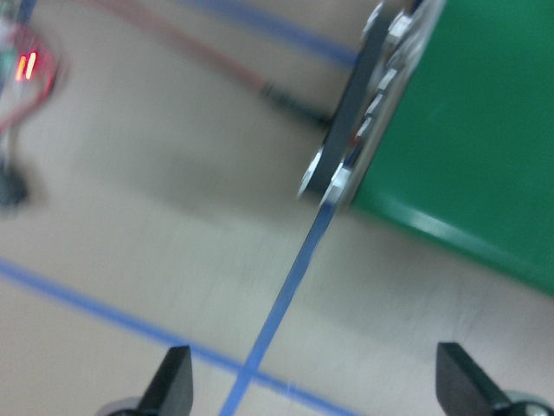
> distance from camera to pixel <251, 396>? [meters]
Roughly 0.291 m from the viewpoint.
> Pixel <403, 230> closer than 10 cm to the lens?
Nope.
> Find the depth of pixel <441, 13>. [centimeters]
Pixel <441, 13> sits about 19.5 cm away.
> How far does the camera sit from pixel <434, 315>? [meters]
0.284 m or so.
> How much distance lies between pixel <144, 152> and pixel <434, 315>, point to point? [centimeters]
Best guess: 23.1 cm.
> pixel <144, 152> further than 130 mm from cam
Yep.
